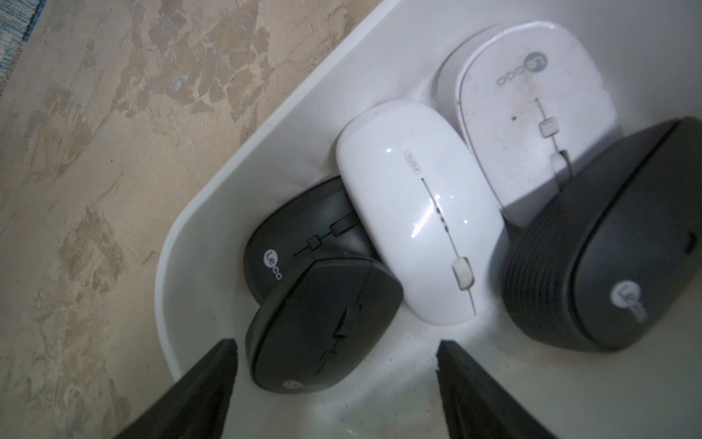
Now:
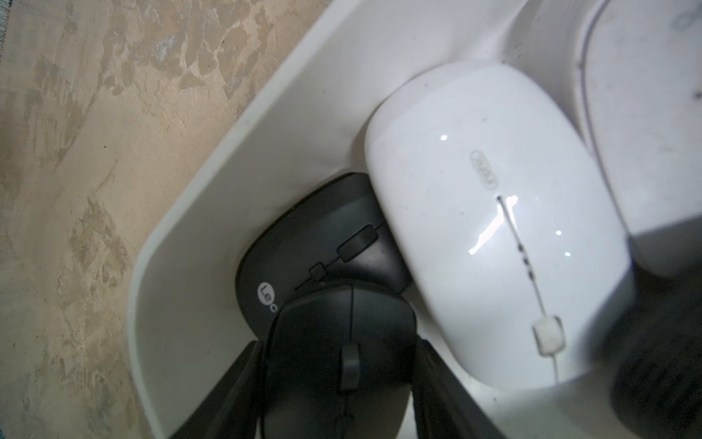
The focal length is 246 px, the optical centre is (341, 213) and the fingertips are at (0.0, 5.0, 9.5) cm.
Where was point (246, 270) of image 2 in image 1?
[256, 241]
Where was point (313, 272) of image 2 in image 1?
[311, 242]
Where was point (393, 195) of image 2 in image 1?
[357, 183]
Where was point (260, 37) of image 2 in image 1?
[263, 77]
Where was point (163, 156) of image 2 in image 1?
[170, 167]
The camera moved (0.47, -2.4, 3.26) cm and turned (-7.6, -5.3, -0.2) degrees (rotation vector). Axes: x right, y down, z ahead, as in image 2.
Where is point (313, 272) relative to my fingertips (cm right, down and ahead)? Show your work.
Same point in image 1: (311, 242)
Lens distortion: small
Corrected for the turn = (311, 242) rotated by (7.6, 5.3, 0.2) degrees = (334, 209)
Parallax in y = 209 - 272 = -63 px
Pixels from centre = 209 - 213 = -4 px
Depth = (focal length × move down - pixels from centre × move ahead) / parallax = (246 × (-2.4) - (-4) × 3.26) / (-63) = (-590.4 - (-13.04)) / (-63) = -577.36 / (-63) = 9.2 cm
Right of the camera = (x - centre x) × depth / focal length = (313 - 341) × 9.2 / 246 = -1.0 cm
Down from the camera = (y - centre y) × depth / focal length = (272 - 213) × 9.2 / 246 = 2.2 cm
Offset = (right, down, depth) - fingertips = (-1.0, 2.2, 9.2) - (0.0, 5.0, 9.5) = (-1.0, -2.8, -0.3) cm
Between the fingers? no
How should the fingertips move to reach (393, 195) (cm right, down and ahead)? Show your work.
Same point in image 1: (357, 183)
Lens distortion: small
Corrected for the turn = (357, 183) rotated by (7.6, 5.3, 0.2) degrees = (381, 149)
Parallax in y = 149 - 195 = -46 px
Pixels from centre = 149 - 213 = -64 px
Depth = (focal length × move down - pixels from centre × move ahead) / parallax = (246 × (-2.4) - (-64) × 3.26) / (-46) = (-590.4 - (-208.64)) / (-46) = -381.76 / (-46) = 8.3 cm
Right of the camera = (x - centre x) × depth / focal length = (393 - 341) × 8.3 / 246 = 1.8 cm
Down from the camera = (y - centre y) × depth / focal length = (195 - 213) × 8.3 / 246 = -0.6 cm
Offset = (right, down, depth) - fingertips = (1.8, -0.6, 8.3) - (0.0, 5.0, 9.5) = (1.8, -5.6, -1.2) cm
Between the fingers? no
